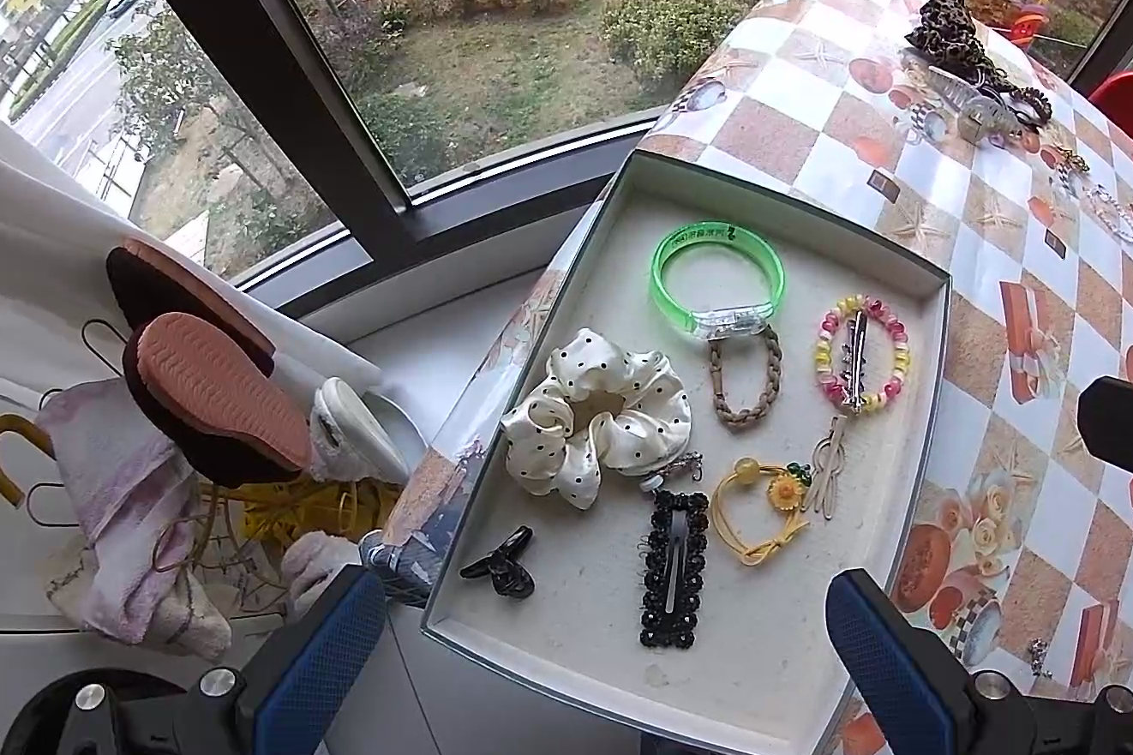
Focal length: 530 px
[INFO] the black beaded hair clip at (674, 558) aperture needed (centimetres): 3
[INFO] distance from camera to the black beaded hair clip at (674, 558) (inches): 10
